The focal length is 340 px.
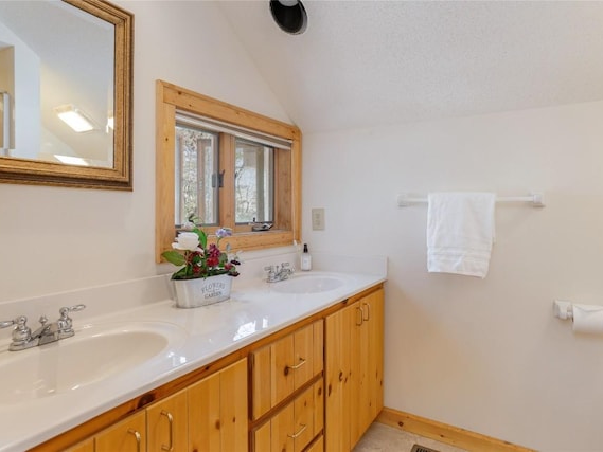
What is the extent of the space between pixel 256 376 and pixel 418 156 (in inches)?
56.0

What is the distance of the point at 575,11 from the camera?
1233 millimetres

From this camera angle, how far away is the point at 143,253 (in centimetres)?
133

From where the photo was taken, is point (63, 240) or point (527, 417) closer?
point (63, 240)

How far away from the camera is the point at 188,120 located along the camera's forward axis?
5.03ft

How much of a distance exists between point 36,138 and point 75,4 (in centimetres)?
49

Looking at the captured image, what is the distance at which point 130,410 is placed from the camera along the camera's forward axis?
71cm

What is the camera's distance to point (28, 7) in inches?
40.8

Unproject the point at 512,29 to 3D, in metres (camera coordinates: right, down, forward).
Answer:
(0.84, -0.79, 1.34)

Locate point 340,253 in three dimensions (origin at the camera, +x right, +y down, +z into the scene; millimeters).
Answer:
(245, 173, 2102)

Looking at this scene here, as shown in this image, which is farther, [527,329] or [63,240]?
[527,329]

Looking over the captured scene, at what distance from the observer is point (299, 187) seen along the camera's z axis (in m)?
2.21

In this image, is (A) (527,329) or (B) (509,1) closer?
(B) (509,1)

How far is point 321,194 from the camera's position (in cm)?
216

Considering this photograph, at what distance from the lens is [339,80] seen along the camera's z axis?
5.86 feet

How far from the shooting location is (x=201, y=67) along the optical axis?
1570 mm

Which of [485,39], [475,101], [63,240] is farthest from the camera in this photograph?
[475,101]

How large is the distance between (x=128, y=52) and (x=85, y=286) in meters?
0.86

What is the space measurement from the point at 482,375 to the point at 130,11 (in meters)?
2.29

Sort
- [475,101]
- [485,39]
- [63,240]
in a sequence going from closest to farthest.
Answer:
[63,240]
[485,39]
[475,101]

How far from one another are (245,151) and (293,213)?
50 centimetres

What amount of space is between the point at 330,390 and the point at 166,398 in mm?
837

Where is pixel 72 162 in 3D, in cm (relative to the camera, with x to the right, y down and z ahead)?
(-75, -21, 111)
